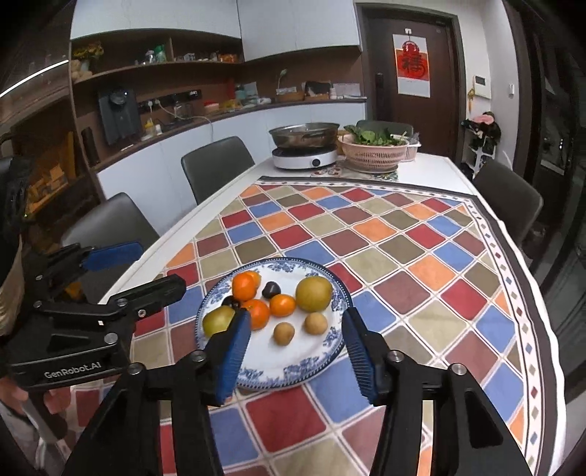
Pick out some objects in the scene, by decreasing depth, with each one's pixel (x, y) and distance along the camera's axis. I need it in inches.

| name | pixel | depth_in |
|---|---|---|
| dark gray chair | [377, 126] | 43.4 |
| dark gray chair | [207, 168] | 33.2 |
| white induction cooker | [286, 159] | 28.8 |
| green leafy vegetable | [384, 138] | 27.6 |
| stainless steel pan | [310, 135] | 25.3 |
| pink plastic basket | [373, 159] | 24.6 |
| brown longan | [315, 323] | 10.2 |
| brown longan | [284, 333] | 9.9 |
| blue and white plate | [266, 365] | 9.4 |

